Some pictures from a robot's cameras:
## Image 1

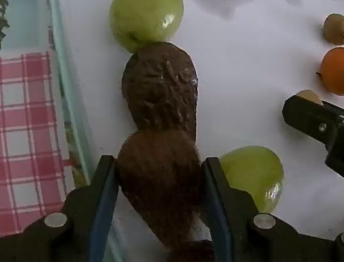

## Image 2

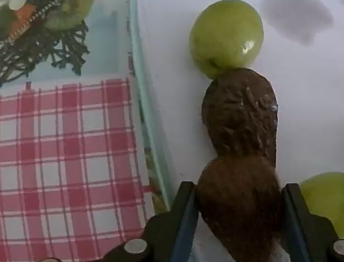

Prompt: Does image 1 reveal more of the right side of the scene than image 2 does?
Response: yes

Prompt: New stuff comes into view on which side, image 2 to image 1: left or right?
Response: right

